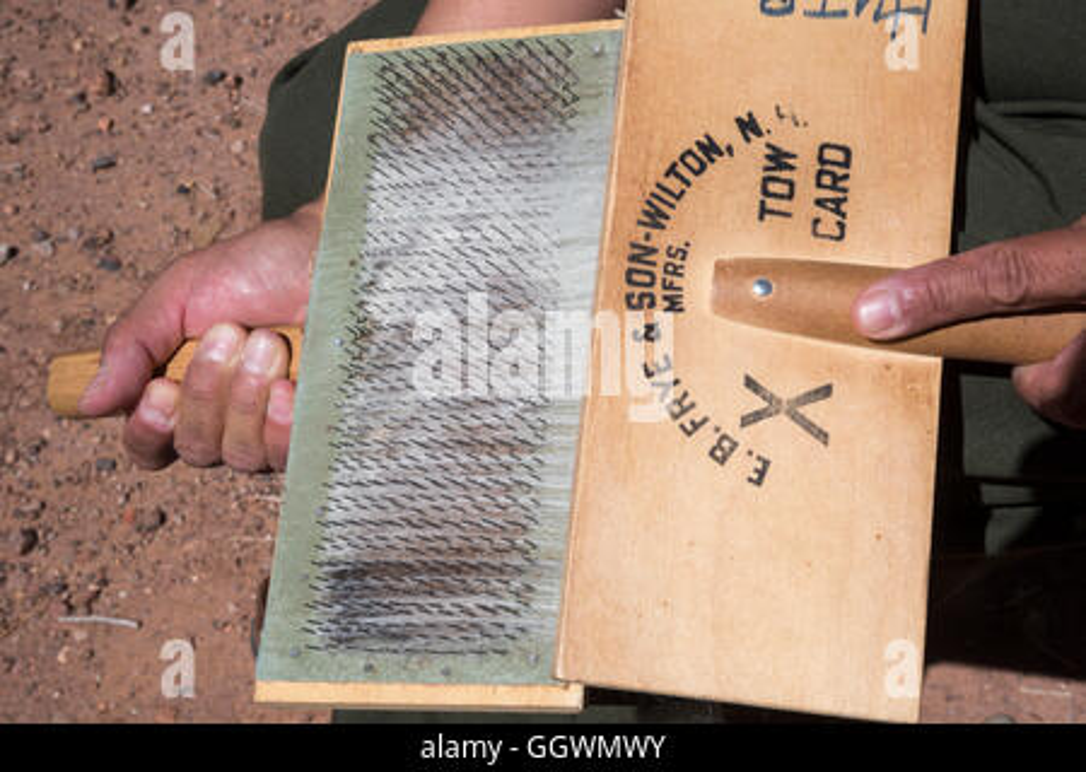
- How far do you reckon the card with metal bristles located at <430, 377> is from the curved wooden grip located at <88, 365>?
- approximately 15.0 cm
- Estimate how far from the lens the curved wooden grip located at <88, 365> is.
- approximately 50.8 cm
- How far does the card with metal bristles located at <430, 377> lie from the point of view of this shot?
- approximately 43.0 cm
- How far is pixel <529, 73> from where the picture was taken?
- approximately 44.4 cm
- How far away does pixel <85, 560> sit from the point where this was shot?
- approximately 69.7 cm
- Estimate the camera's range to pixel <703, 281>.
- approximately 41.0 cm
- Does pixel <705, 392> fall at a range of less than 20 cm from the camera? Yes or no?
- no
- What's the straight distance from pixel <85, 560> over to pixel <705, 392>?
- approximately 40.5 cm
